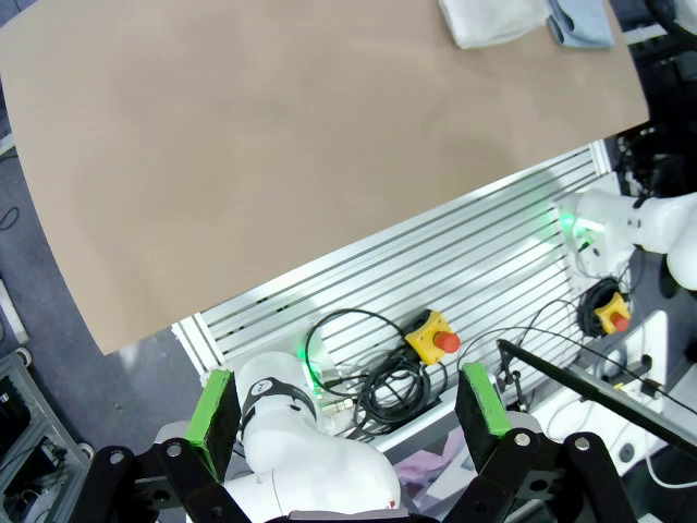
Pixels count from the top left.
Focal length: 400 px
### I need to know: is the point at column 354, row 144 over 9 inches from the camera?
Yes.

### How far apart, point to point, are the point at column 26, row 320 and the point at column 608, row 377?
80.5 inches.

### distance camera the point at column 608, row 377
34.1 inches.

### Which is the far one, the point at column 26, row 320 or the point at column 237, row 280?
The point at column 26, row 320.

